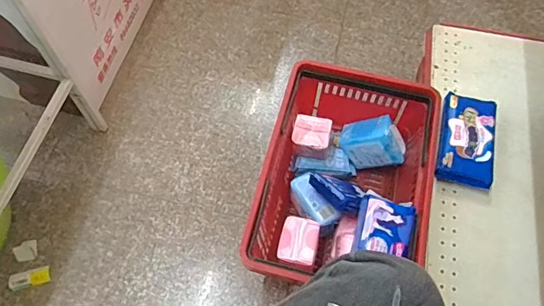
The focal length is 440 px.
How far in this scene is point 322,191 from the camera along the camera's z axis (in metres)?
0.867

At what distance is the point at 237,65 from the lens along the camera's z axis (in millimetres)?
1127

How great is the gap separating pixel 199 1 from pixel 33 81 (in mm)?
472

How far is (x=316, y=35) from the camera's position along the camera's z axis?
45.96 inches

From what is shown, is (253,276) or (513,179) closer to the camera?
(513,179)

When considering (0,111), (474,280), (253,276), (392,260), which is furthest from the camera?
(0,111)

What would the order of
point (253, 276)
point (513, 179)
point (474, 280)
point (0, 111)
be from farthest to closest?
point (0, 111) → point (253, 276) → point (513, 179) → point (474, 280)

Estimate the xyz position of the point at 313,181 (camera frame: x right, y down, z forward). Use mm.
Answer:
(82, 56, 867)

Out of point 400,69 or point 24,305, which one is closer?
point 24,305

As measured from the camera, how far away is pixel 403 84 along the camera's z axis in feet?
2.856

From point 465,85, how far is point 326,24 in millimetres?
433

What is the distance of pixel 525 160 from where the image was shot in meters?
0.821

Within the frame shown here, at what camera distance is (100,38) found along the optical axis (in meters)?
0.990

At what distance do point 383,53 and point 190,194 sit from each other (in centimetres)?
61.0

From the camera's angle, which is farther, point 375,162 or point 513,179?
point 375,162

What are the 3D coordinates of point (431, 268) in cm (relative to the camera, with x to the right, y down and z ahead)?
(26.5, 19.1, 73.5)

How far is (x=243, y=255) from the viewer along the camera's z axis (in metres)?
0.718

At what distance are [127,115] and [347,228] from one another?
581 millimetres

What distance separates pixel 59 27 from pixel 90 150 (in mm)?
298

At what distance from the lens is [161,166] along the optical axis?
100.3 cm

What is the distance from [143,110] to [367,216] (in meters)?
0.605

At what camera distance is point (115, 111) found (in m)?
1.068

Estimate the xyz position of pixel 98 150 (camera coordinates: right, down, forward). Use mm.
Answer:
(-399, -6, 1020)
